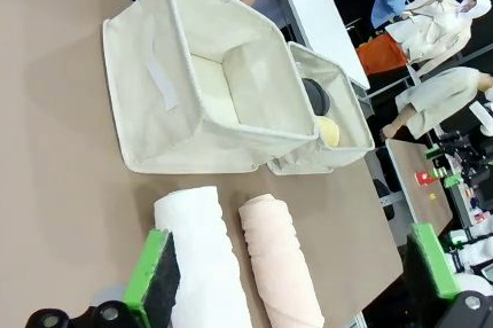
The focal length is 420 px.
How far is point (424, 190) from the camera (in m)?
2.197
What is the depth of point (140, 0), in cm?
49.2
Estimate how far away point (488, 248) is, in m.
1.803
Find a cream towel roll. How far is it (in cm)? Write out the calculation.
Position in the image: (284, 287)
Endpoints: (254, 276), (305, 260)
Size in the image = √((305 - 254)² + (276 - 260)²) = 53 px
Physical size ≈ 7.4 cm
Depth = focal length × physical size / size in the image = 420 × 7.4 / 53 = 58.6 cm
